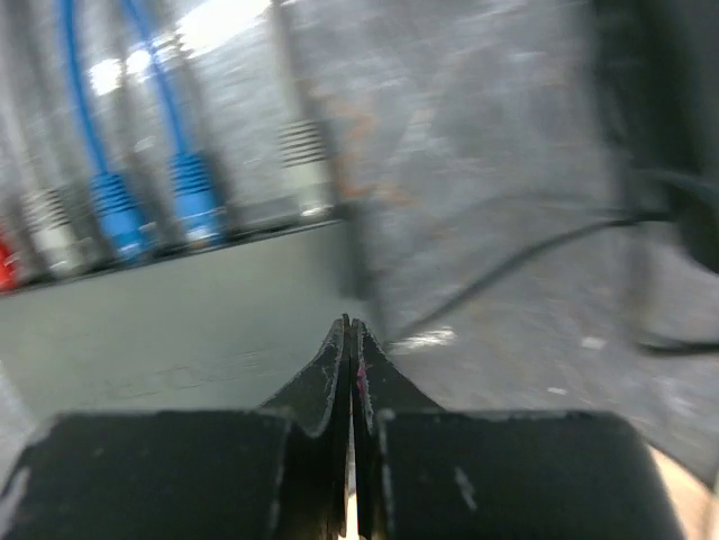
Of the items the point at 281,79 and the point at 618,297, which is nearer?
the point at 281,79

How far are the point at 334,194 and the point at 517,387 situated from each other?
123 mm

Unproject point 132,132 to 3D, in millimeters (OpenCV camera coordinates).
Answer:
(-86, -53, 166)

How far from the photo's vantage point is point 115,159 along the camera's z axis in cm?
17.1

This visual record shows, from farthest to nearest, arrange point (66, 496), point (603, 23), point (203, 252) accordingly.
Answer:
1. point (203, 252)
2. point (603, 23)
3. point (66, 496)

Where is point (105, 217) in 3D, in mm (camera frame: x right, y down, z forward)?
(-103, -22, 178)

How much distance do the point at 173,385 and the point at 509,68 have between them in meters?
0.192

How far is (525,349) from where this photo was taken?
0.642 feet

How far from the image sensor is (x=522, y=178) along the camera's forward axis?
0.166 metres

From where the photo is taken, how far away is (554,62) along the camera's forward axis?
0.150 meters

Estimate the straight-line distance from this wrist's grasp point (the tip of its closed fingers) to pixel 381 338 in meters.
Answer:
0.050

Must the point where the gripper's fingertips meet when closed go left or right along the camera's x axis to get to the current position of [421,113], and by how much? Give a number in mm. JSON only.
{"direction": "right", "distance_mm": 25}

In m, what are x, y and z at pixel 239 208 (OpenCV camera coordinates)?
(-0.047, -0.025, 0.176)

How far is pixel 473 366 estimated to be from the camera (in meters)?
0.200

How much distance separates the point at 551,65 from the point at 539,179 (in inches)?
1.55

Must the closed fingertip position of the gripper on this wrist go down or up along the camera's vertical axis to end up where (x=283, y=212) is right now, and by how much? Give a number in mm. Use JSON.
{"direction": "up", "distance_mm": 44}

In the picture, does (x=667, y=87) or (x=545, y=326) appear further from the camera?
(x=545, y=326)

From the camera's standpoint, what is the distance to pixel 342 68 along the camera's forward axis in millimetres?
154

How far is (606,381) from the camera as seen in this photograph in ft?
0.657

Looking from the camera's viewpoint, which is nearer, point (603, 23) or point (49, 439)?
point (49, 439)

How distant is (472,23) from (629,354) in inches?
6.06

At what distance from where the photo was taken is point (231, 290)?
181 mm

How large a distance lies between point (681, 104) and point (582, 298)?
0.260ft

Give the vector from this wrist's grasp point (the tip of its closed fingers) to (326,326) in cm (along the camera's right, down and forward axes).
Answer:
(-1.1, 0.3, 3.5)

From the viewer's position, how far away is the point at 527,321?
19.0cm

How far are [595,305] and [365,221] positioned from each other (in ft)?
0.343

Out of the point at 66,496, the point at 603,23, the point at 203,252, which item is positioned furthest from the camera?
the point at 203,252
